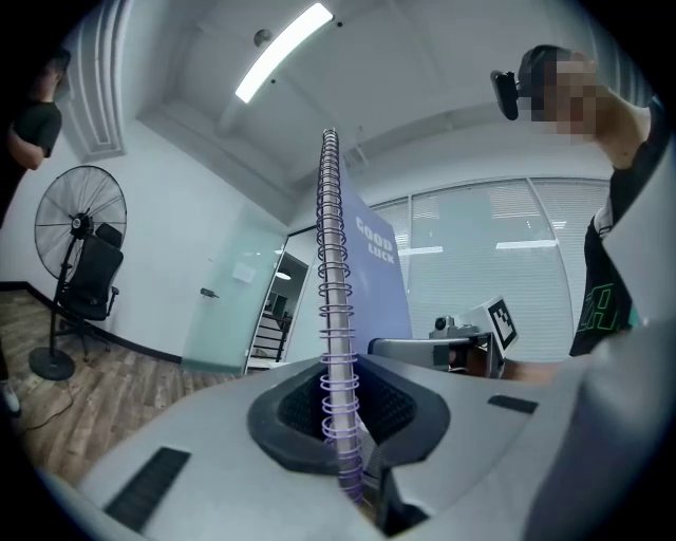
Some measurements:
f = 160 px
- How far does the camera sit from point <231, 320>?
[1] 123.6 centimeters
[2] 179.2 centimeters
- 2
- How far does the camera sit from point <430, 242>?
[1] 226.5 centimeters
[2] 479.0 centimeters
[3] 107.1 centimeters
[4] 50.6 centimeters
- 3
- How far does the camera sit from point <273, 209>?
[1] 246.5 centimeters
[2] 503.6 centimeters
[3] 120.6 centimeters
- 1
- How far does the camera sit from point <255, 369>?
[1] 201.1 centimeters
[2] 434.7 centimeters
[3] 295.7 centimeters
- 1
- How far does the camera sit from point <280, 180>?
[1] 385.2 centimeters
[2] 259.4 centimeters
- 2
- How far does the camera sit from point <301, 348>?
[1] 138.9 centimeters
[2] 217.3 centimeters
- 1
